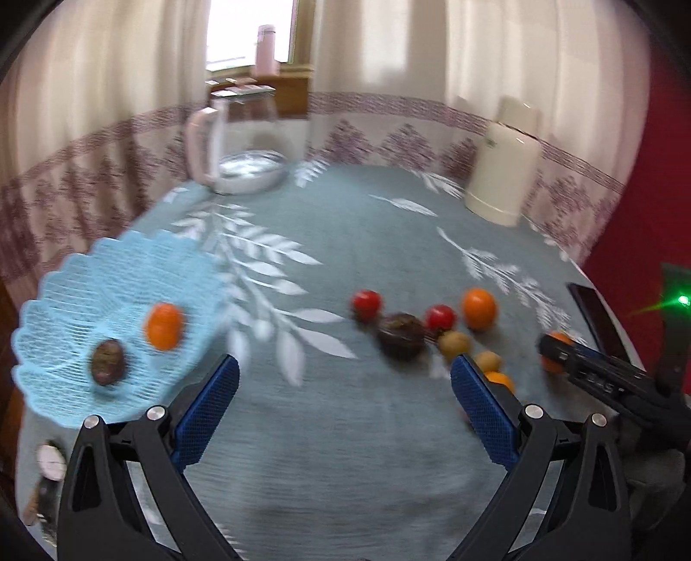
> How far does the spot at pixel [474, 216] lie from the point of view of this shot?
~43 centimeters.
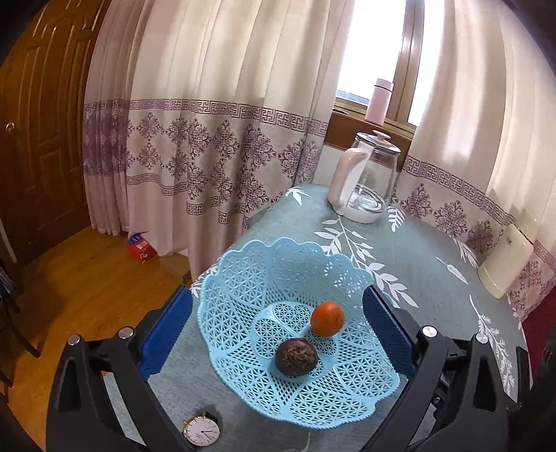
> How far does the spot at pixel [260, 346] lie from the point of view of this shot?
~19 centimeters.
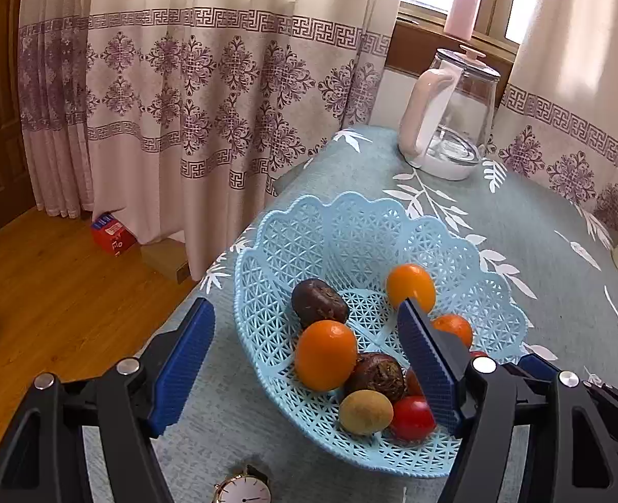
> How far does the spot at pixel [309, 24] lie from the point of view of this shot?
~53 centimeters.
